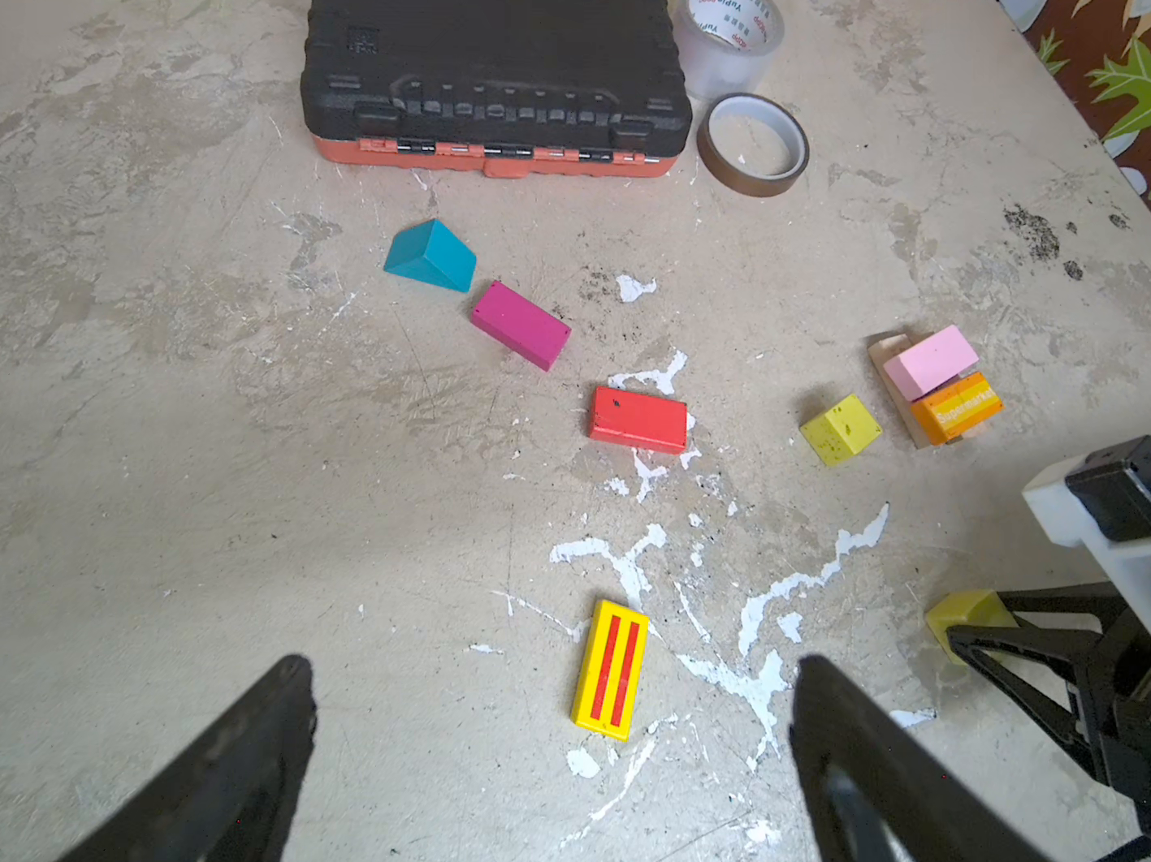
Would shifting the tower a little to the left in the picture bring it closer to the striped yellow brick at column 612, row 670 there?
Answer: yes
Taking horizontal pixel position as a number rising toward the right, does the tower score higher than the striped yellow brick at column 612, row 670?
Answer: yes
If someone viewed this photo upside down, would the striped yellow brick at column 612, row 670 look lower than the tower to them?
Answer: no
